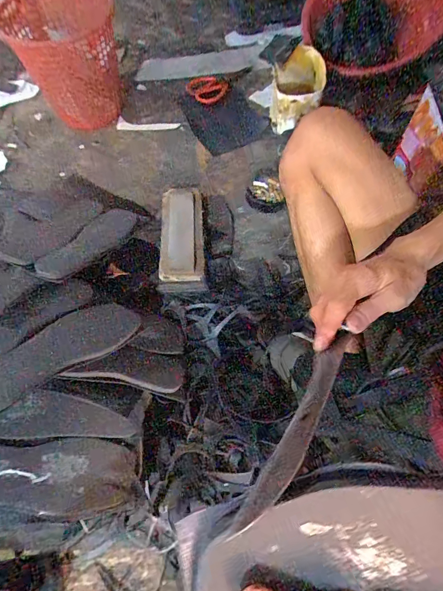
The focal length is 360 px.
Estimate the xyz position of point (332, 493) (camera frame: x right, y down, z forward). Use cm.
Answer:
(6.1, 10.8, 19.8)

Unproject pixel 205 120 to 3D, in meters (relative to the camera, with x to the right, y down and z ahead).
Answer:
(-0.039, -0.429, 0.896)

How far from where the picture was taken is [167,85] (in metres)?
1.032

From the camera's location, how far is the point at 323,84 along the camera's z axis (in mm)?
838

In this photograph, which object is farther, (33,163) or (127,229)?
(33,163)

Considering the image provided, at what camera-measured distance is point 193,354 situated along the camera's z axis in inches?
24.71

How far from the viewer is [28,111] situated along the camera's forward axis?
3.348 feet

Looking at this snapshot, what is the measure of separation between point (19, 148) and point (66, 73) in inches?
8.98

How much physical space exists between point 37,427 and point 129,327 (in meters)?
0.205

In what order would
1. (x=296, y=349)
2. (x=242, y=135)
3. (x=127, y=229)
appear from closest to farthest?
1. (x=296, y=349)
2. (x=127, y=229)
3. (x=242, y=135)

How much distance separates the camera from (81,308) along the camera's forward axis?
0.619 metres

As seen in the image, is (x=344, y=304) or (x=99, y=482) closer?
(x=344, y=304)

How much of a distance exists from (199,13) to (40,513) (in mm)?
1079

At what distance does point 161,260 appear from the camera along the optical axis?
705 mm

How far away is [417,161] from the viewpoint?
650mm

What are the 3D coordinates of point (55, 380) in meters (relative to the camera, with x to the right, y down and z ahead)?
(-0.245, 0.126, 0.536)

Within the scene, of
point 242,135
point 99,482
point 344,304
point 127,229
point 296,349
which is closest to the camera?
point 344,304

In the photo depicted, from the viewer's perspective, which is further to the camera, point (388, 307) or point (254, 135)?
point (254, 135)

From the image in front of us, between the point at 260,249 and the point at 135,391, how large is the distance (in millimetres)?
385

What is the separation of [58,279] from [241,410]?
0.375 metres

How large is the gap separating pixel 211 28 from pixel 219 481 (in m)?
1.060

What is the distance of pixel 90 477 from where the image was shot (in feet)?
1.706

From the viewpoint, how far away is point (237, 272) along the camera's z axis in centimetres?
73.9
